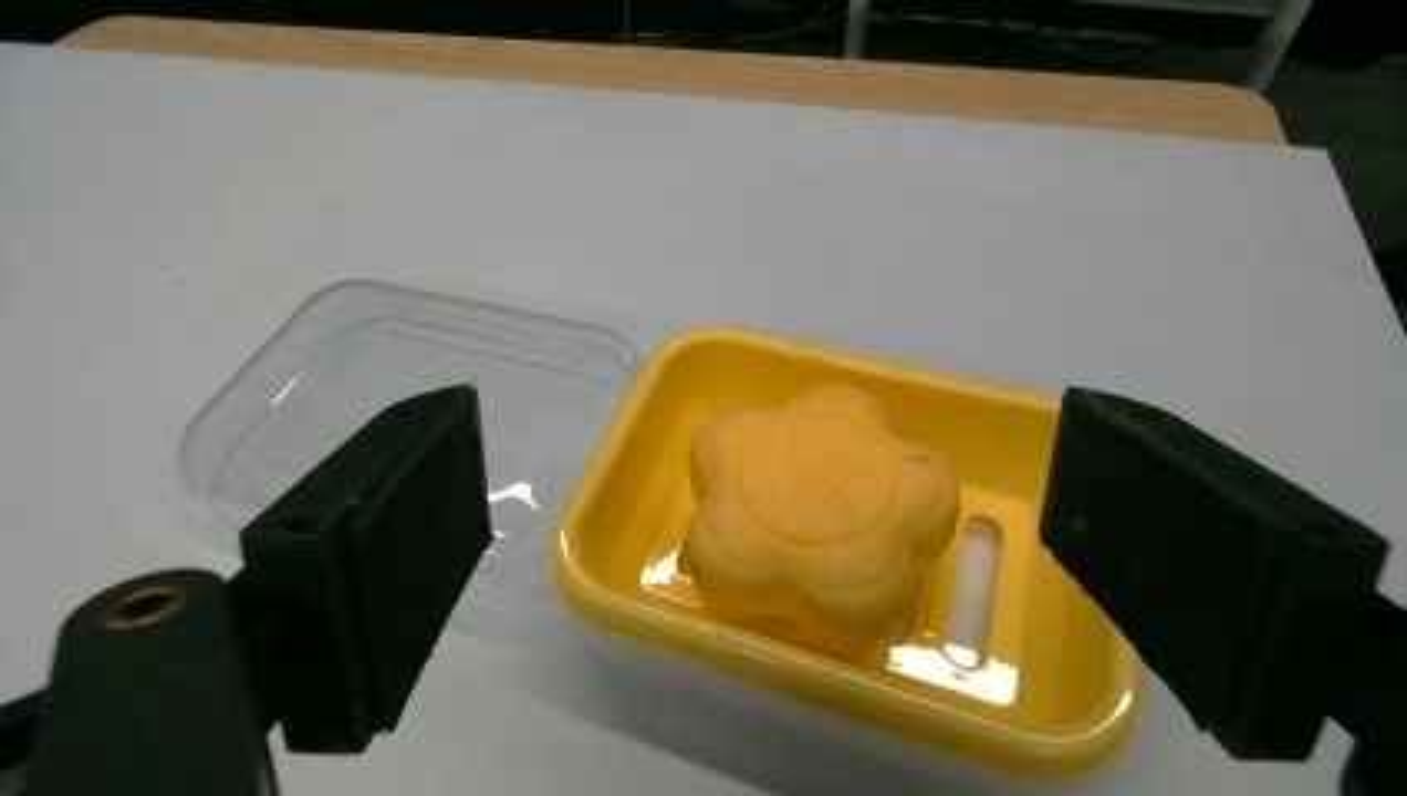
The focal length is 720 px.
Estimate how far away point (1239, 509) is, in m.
0.070
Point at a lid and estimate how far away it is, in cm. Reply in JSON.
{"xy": [379, 343], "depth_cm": 26.8}
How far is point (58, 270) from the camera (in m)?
0.311
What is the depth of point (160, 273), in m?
0.305
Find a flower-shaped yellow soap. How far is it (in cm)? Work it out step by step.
Pixel: (824, 522)
Edge pixels: (695, 472), (938, 553)
Apparent size = sqrt((938 - 695)**2 + (553 - 472)**2) = 256 px
Actual size ~ 5.8 cm
Distance from the camera = focal length * actual size / apparent size = 720 * 5.8 / 256 = 16.3 cm
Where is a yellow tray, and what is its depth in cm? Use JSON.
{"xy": [1033, 688], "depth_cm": 16.8}
